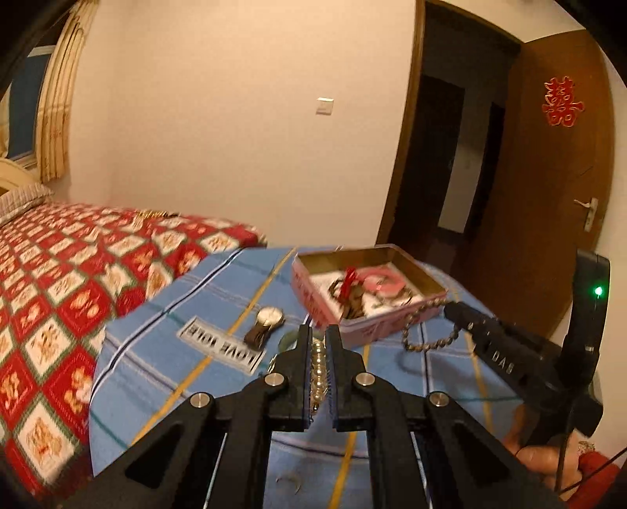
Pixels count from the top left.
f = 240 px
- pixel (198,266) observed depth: 0.36 meters
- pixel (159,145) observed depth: 1.30 meters
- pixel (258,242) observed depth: 0.64 meters
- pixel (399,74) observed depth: 0.97 meters
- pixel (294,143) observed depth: 1.26 meters
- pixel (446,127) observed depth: 2.29 meters
